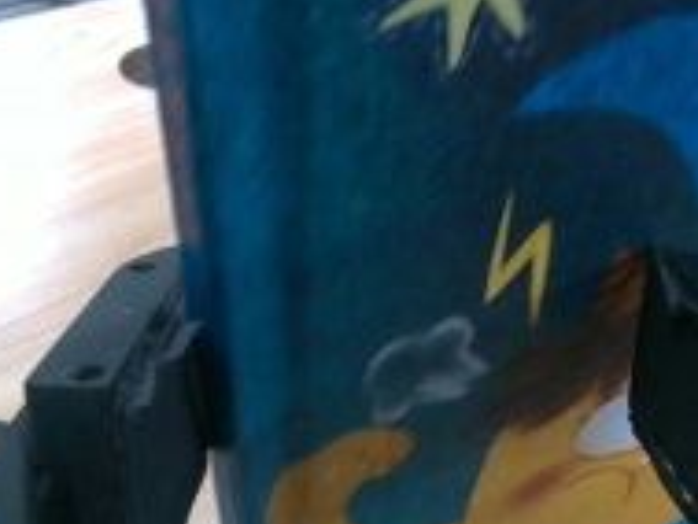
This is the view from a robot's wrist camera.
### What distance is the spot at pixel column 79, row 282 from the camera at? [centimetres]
30.5

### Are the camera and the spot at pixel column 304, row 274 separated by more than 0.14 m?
nope

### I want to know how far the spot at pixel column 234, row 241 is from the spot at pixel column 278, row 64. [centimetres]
1.7

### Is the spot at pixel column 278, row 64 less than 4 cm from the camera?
nope

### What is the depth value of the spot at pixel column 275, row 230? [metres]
0.071

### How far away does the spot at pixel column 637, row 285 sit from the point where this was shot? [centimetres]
9.7

